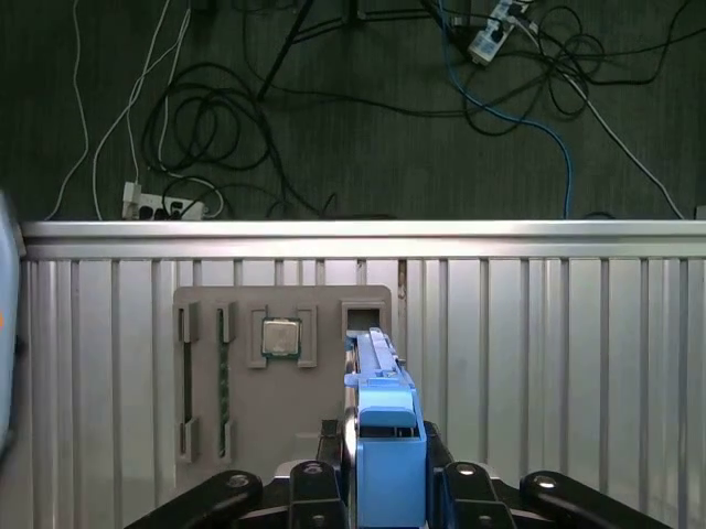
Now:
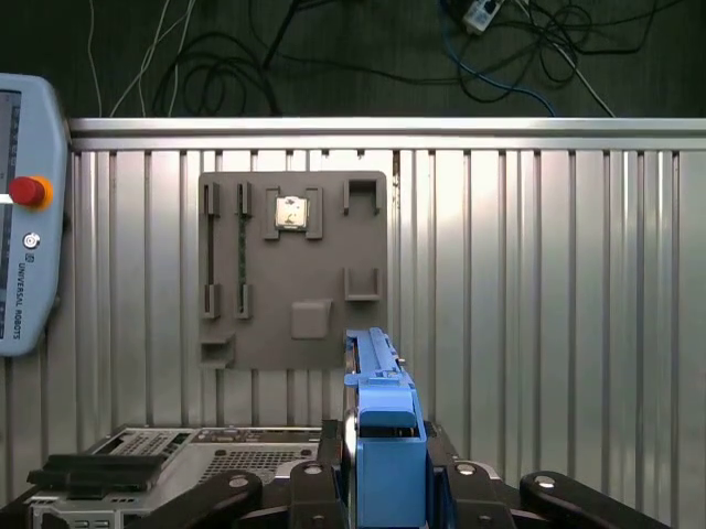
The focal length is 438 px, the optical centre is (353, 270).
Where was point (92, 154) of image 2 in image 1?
[50, 264]
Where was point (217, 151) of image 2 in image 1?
[195, 260]
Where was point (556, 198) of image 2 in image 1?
[587, 314]
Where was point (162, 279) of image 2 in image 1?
[133, 408]
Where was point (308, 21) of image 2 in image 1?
[305, 50]
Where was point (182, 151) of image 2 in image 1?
[154, 260]
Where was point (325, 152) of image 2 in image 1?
[321, 261]
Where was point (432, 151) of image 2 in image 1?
[444, 259]
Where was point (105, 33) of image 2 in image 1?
[91, 63]
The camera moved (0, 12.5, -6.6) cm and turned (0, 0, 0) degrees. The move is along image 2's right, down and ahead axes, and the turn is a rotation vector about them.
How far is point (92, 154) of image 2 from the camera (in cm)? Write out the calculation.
Match in image 1: (50, 264)
Lens distortion: small
With the camera's turn undone = (50, 264) rotated by (0, 0, 0) degrees = (50, 264)
Disparity in y = 264 − 154 = 110 px
Pixels from centre = 264 − 270 = -6 px
Depth = (focal length × move down − pixels from centre × move ahead) ÷ disparity = (438 × 12.5 − (-6) × (-6.6)) ÷ 110 = (5475 − 39.6) ÷ 110 = 5435.4 ÷ 110 = 49.4 cm
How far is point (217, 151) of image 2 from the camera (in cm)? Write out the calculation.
Match in image 1: (195, 260)
Lens distortion: small
With the camera's turn undone = (195, 260) rotated by (0, 0, 0) degrees = (195, 260)
Disparity in y = 260 − 151 = 109 px
Pixels from centre = 260 − 270 = -10 px
Depth = (focal length × move down − pixels from centre × move ahead) ÷ disparity = (438 × 12.5 − (-10) × (-6.6)) ÷ 109 = (5475 − 66) ÷ 109 = 5409 ÷ 109 = 49.6 cm
